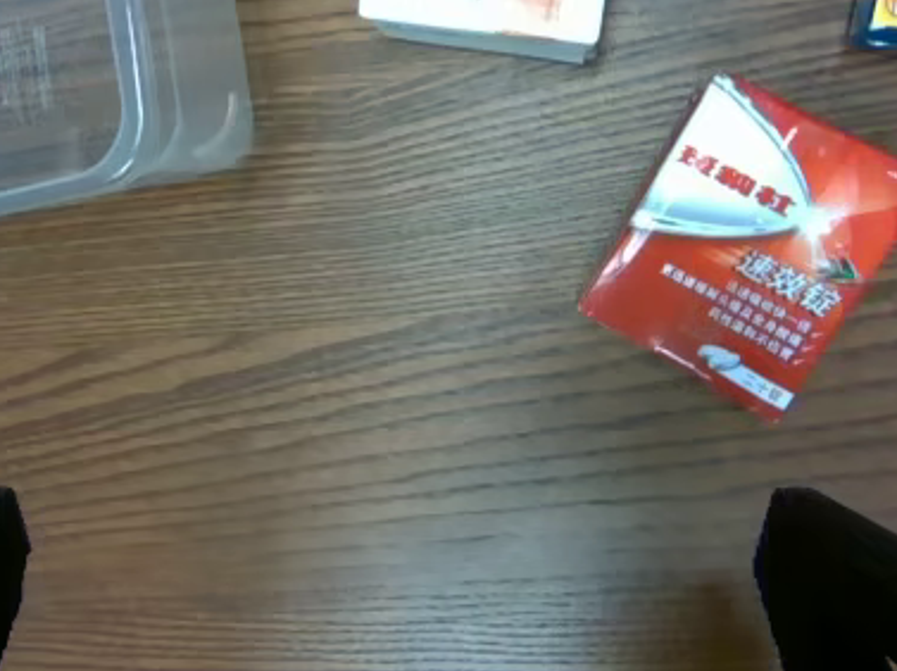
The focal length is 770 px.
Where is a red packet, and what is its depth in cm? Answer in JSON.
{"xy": [757, 248], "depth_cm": 23.7}
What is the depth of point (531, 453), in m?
0.289
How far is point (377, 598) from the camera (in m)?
0.310
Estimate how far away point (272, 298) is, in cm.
31.4
